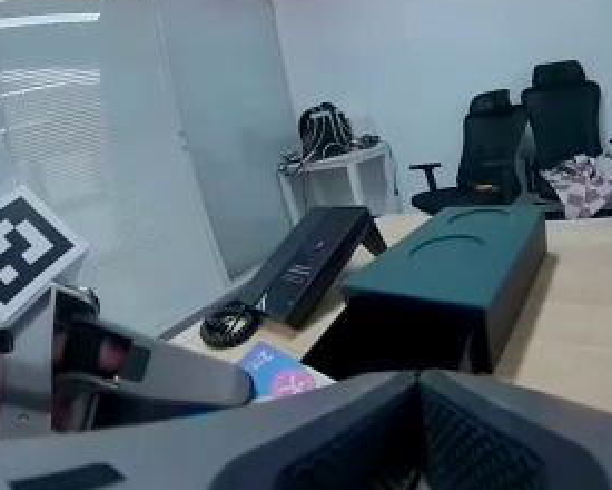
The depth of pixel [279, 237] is 309.6 cm.
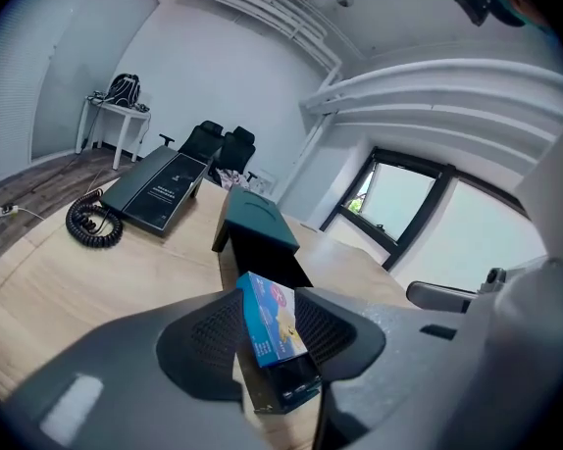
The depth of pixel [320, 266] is 43.5 cm.
